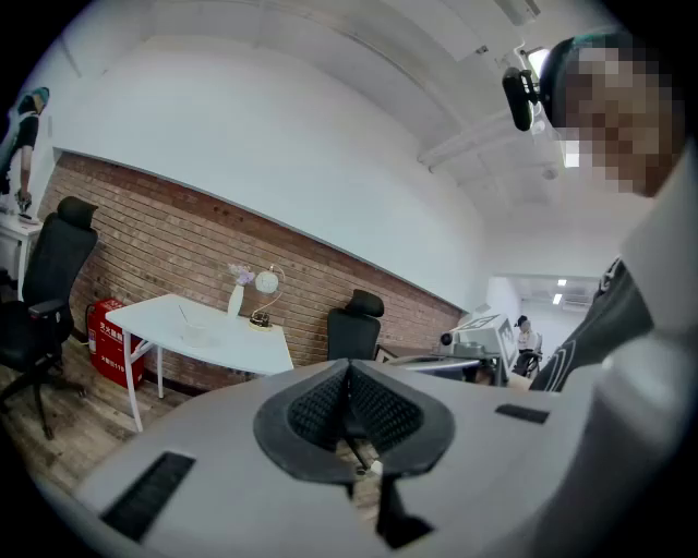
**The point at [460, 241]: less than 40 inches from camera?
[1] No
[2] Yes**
1

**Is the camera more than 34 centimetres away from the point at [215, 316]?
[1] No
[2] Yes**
2

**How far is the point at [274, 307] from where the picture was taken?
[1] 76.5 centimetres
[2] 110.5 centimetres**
2

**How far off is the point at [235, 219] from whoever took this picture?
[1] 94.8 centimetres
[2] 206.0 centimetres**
1

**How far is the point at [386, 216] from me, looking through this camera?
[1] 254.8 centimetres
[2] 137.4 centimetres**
2

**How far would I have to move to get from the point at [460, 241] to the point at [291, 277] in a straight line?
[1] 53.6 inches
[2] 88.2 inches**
2

